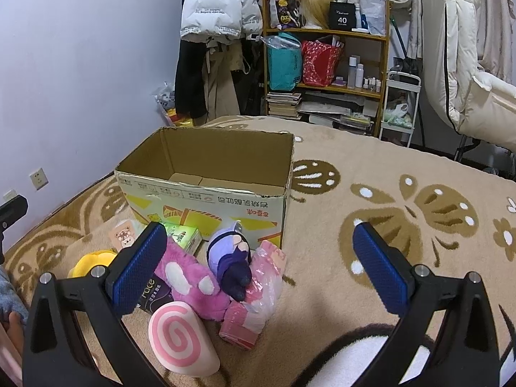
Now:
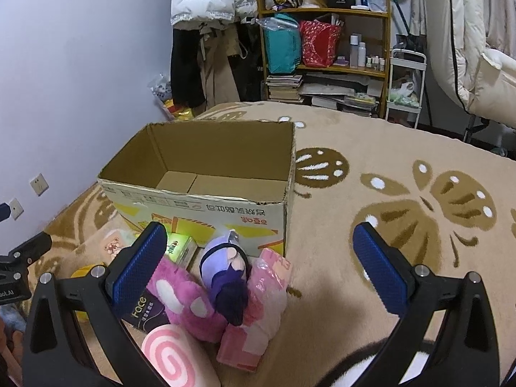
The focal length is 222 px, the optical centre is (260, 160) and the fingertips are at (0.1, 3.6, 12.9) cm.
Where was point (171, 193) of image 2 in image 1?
[187, 185]
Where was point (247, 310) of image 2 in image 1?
[249, 291]
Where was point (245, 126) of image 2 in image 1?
[250, 135]
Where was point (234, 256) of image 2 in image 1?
[239, 242]
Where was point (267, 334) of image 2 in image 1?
[265, 314]
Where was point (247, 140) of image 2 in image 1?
[250, 148]
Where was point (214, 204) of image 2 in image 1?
[225, 196]
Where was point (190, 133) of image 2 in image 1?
[199, 138]
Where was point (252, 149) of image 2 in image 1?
[254, 157]
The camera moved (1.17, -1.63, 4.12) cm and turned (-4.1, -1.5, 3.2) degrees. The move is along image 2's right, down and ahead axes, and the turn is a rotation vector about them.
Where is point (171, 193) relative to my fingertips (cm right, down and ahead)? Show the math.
Match in image 1: (187, 185)
Lens distortion: too large to triangulate
Estimated depth ≈ 20.2 cm
Right of the camera ≈ -8.6 cm
Down from the camera ≈ 3.3 cm
Offset = (right, down, depth) - fingertips = (-8.6, 3.3, 20.2) - (0.1, 3.6, 12.9) = (-8.7, -0.3, 7.3) cm
Would the fingertips close on that exact spot? no
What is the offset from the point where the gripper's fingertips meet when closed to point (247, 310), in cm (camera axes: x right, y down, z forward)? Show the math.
Match in image 1: (249, 291)
Lens distortion: too large to triangulate
Estimated depth ≈ 16.6 cm
Right of the camera ≈ -1.1 cm
Down from the camera ≈ 13.6 cm
Offset = (right, down, depth) - fingertips = (-1.1, 13.6, 16.6) - (0.1, 3.6, 12.9) = (-1.2, 10.0, 3.7) cm
Would the fingertips close on that exact spot? no
